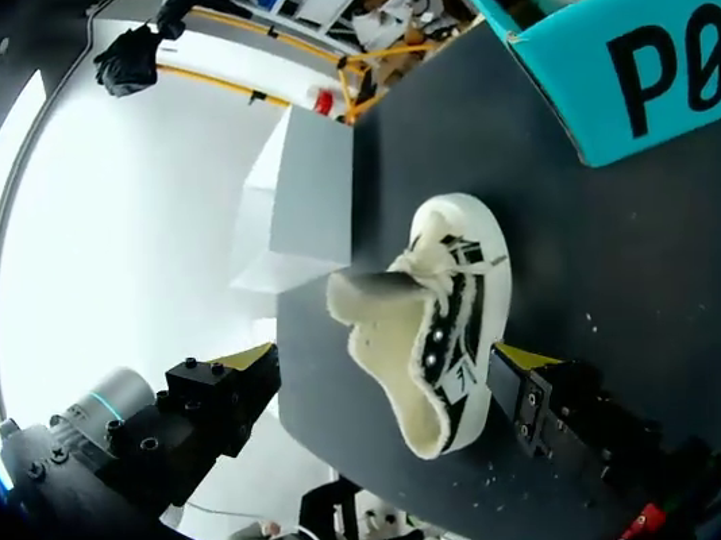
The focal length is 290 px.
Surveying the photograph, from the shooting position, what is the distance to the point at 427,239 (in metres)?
0.227

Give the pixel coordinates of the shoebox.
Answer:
(655, 77)

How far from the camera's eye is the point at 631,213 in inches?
5.57

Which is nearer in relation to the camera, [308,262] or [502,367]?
[502,367]

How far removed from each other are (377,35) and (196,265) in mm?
2205

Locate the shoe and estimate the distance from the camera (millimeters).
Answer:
[439,320], 202 millimeters

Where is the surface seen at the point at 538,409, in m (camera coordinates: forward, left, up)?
(0.065, -0.051, -0.043)

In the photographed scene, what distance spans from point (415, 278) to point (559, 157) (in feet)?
0.574

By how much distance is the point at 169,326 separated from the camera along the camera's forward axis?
124.9 centimetres

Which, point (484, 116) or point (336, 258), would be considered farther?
point (336, 258)

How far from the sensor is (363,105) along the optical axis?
5.792ft

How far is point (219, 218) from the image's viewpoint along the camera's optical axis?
4.877 feet

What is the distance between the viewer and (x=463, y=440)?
0.225 meters

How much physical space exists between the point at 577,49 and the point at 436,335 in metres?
0.203

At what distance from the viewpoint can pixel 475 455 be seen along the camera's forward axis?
232mm

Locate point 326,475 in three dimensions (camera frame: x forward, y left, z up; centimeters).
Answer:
(151.1, 25.8, -135.4)

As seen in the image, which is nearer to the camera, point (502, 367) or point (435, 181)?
point (502, 367)

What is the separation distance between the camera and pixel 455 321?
0.213 metres

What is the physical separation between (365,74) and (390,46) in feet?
1.277
